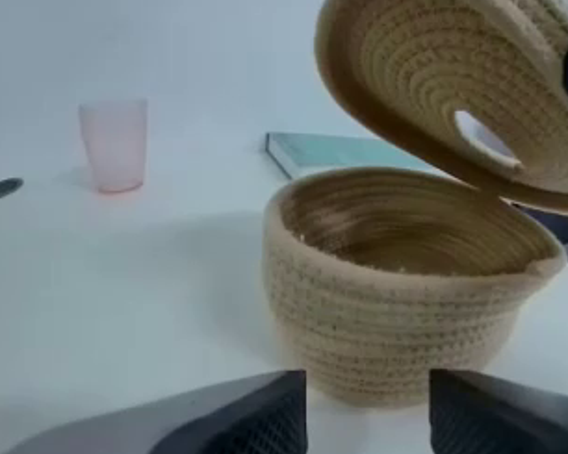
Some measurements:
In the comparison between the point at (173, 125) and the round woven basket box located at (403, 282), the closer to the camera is the round woven basket box located at (403, 282).
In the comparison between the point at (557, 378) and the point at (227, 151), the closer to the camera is the point at (557, 378).
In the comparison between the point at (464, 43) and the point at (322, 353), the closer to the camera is the point at (464, 43).
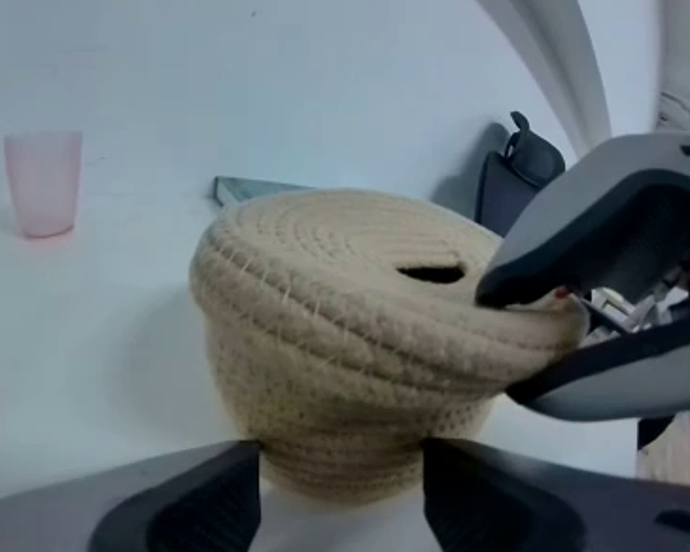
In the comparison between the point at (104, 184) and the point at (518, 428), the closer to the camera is the point at (518, 428).
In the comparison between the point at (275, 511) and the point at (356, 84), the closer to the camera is the point at (275, 511).
